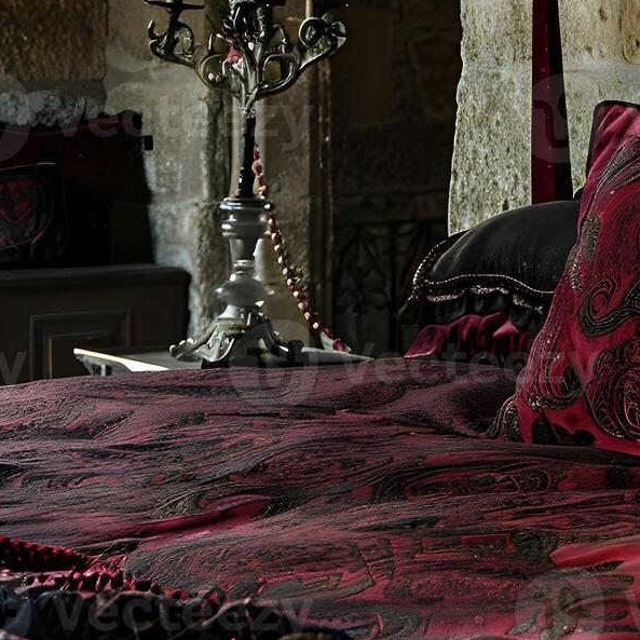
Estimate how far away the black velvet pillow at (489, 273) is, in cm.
234.2
